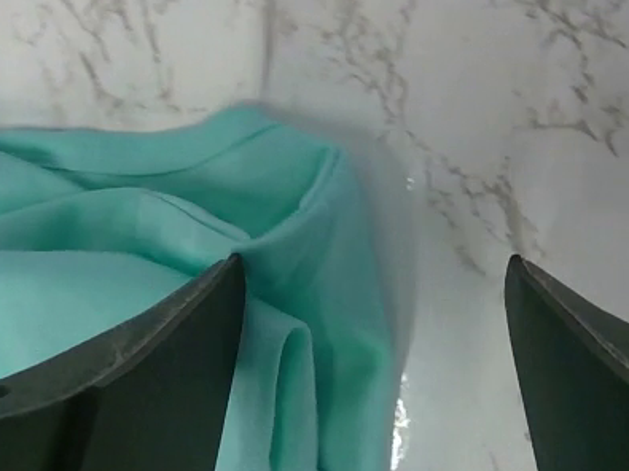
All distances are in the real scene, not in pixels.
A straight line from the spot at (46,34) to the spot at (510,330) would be 18.5 centimetres long.
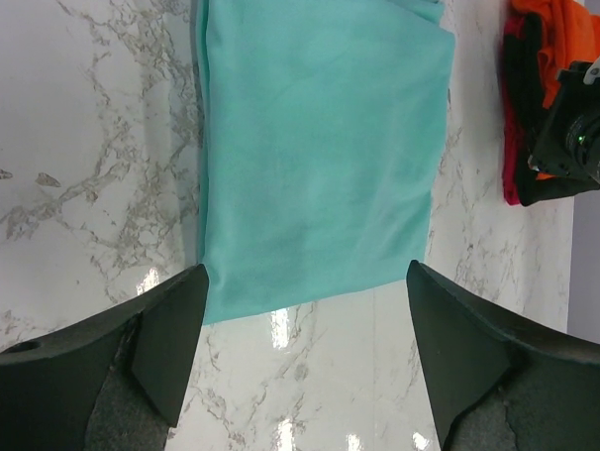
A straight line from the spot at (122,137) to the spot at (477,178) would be 36.2 centimetres long.
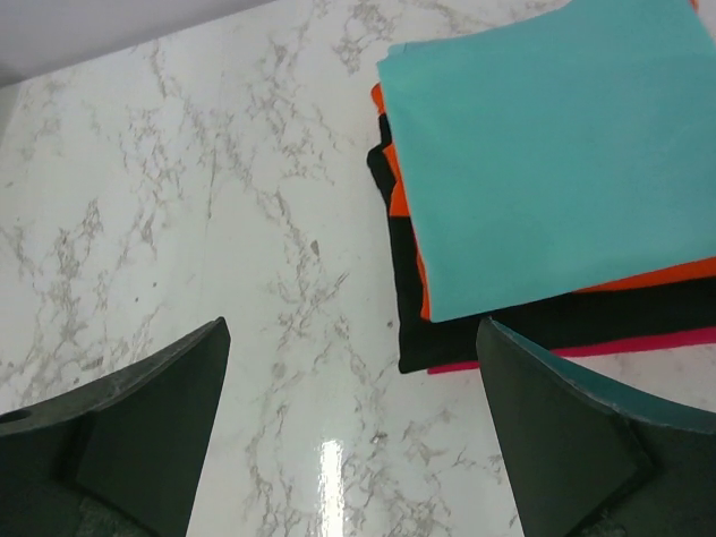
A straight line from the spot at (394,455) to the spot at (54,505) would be 26.9 centimetres long.
